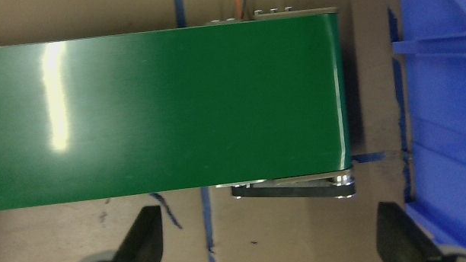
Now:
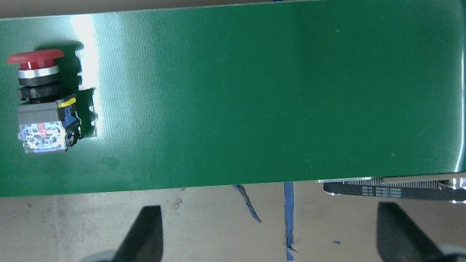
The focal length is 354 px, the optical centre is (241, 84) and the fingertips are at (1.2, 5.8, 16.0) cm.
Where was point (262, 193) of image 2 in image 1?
[181, 200]
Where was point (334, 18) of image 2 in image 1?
[216, 42]
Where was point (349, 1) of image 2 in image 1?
[228, 27]
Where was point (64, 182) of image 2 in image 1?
out of view
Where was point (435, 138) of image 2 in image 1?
[318, 142]
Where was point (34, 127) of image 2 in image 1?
out of view
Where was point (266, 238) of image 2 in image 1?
[189, 243]
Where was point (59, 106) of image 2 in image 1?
out of view
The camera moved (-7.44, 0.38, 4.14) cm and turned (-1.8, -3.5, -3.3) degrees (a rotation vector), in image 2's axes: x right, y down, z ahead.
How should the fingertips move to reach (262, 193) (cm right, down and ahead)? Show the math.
In image 1: (181, 200)
Lens distortion: small
With the camera's turn undone = (181, 200) rotated by (1.8, 3.5, 3.3) degrees = (197, 184)
Shift in x = 197 − 262 = -65 px
Pixels from centre = 197 − 241 = -44 px
Depth = (focal length × move right − pixels from centre × move ahead) ÷ shift = (354 × (-7.44) − (-44) × 4.14) ÷ (-65) = (-2633.76 − (-182.16)) ÷ (-65) = -2451.6 ÷ (-65) = 37.7 cm
Right of the camera = (x − centre x) × depth ÷ focal length = (262 − 241) × 37.7 ÷ 354 = 2.2 cm
Down from the camera = (y − centre y) × depth ÷ focal length = (193 − 84) × 37.7 ÷ 354 = 11.6 cm
Offset = (right, down, depth) − fingertips = (2.2, 11.6, 37.7) − (1.2, 5.8, 16.0) = (1.0, 5.8, 21.7) cm
Would the fingertips close on that exact spot? no
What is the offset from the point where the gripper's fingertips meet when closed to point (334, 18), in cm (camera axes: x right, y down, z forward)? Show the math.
In image 1: (216, 42)
Lens distortion: small
With the camera's turn undone = (216, 42) rotated by (1.8, 3.5, 3.3) degrees = (240, 30)
Shift in x = 240 − 334 = -94 px
Pixels from centre = 240 − 241 = -1 px
Depth = (focal length × move right − pixels from centre × move ahead) ÷ shift = (354 × (-7.44) − (-1) × 4.14) ÷ (-94) = (-2633.76 − (-4.14)) ÷ (-94) = -2629.62 ÷ (-94) = 28.0 cm
Right of the camera = (x − centre x) × depth ÷ focal length = (334 − 241) × 28.0 ÷ 354 = 7.4 cm
Down from the camera = (y − centre y) × depth ÷ focal length = (18 − 84) × 28.0 ÷ 354 = -5.2 cm
Offset = (right, down, depth) − fingertips = (7.4, -5.2, 28.0) − (1.2, 5.8, 16.0) = (6.2, -11.0, 12.0) cm
Would the fingertips close on that exact spot? no
